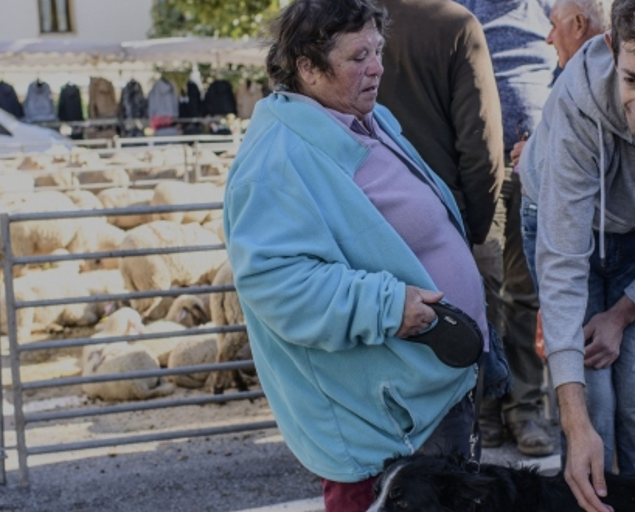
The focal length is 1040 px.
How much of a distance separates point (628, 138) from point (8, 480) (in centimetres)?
352

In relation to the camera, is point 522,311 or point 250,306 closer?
point 250,306

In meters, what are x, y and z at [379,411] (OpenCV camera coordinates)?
(0.16, 0.41, 2.71)

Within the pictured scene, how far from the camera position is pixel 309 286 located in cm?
252

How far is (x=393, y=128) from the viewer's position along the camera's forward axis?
3034 mm

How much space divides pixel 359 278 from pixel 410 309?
0.15m

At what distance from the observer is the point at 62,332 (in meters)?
8.42

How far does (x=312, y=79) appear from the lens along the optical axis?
2.76 meters

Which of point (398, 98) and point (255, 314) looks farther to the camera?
point (398, 98)

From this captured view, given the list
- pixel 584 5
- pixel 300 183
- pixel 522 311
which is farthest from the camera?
pixel 522 311

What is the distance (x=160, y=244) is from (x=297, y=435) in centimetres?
581

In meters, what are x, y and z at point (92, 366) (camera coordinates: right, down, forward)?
(-1.42, 0.70, 6.62)

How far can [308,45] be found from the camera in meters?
2.71

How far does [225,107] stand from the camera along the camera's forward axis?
85.8 ft

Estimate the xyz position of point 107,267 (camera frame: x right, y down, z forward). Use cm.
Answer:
(-186, 10, 927)

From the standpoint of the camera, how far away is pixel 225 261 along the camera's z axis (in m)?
7.30

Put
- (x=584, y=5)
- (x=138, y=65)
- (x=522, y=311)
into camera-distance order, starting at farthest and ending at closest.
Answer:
(x=138, y=65)
(x=522, y=311)
(x=584, y=5)

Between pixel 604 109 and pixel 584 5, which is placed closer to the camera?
pixel 604 109

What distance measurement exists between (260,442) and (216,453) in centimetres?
25

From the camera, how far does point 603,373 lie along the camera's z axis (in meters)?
2.89

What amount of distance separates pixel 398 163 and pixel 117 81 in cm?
3597

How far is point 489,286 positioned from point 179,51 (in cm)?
2056

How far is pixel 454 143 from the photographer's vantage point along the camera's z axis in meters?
4.16
